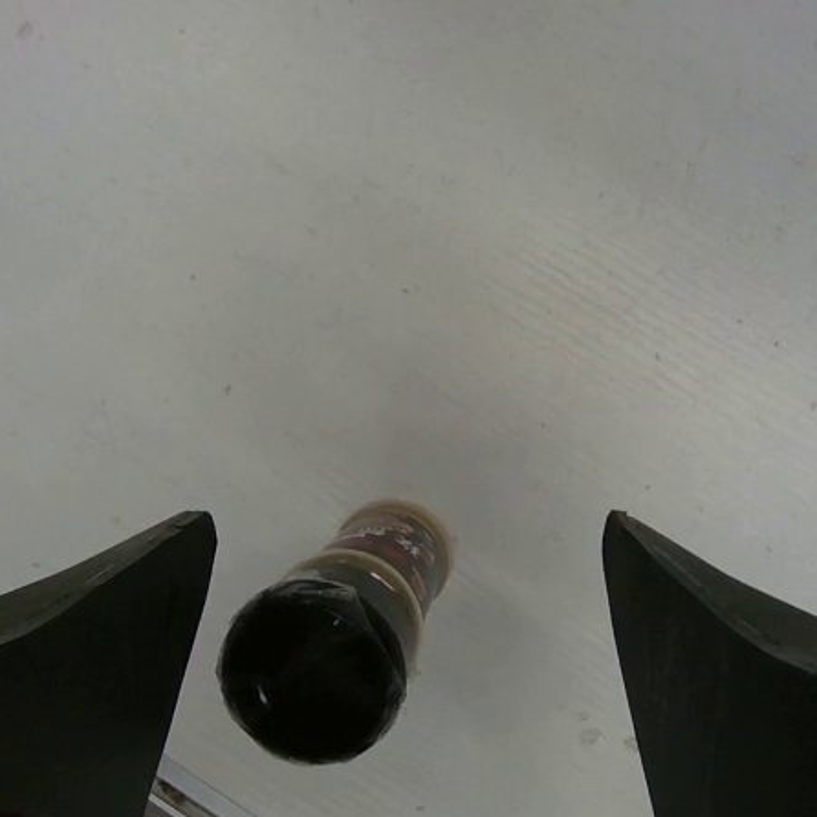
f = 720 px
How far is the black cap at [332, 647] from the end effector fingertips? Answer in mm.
around 28 millimeters
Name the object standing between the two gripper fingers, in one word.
Bottle
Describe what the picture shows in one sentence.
Seen from above, a small black-capped container with a dark, reddish label stands on a scuffed pale surface between two dark gripper fingers.
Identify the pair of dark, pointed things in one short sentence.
They are the fingers of a gripper.
